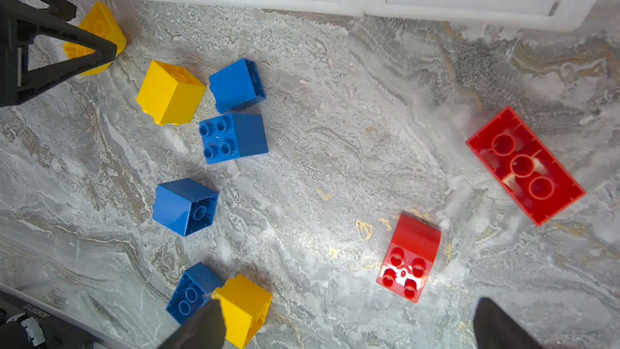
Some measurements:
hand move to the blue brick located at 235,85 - Left 8.9 centimeters, up 3.3 centimeters, forward 17.0 centimeters
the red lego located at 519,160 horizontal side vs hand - Right
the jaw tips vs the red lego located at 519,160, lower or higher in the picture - Lower
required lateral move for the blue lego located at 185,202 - Left
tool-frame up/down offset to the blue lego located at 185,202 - Down 5.2 centimeters
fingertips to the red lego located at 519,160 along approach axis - 8.8 centimeters
